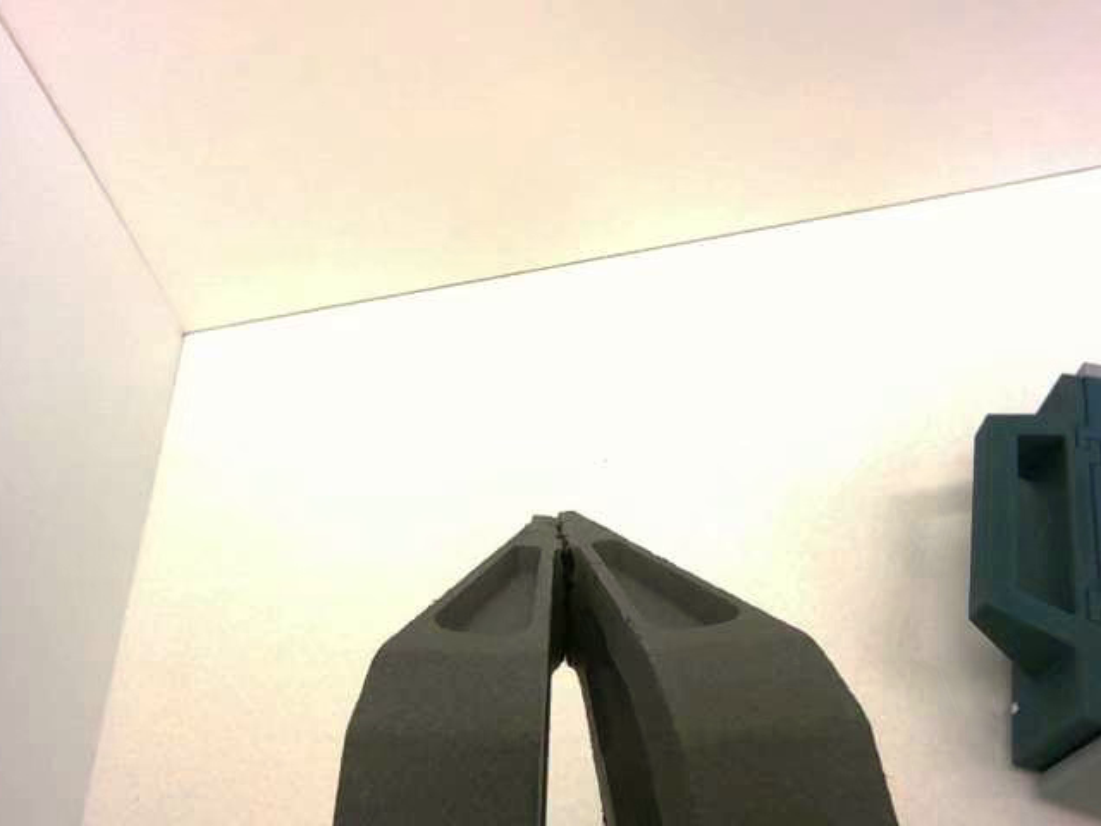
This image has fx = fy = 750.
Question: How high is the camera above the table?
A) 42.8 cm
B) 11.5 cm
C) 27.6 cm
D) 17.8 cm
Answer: A)

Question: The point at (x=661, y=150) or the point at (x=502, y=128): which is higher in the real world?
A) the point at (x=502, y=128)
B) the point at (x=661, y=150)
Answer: A)

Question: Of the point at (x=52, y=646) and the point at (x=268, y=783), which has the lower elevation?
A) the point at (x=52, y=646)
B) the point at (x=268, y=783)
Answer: B)

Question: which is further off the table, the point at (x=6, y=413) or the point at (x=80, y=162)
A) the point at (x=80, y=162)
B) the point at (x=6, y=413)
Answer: A)

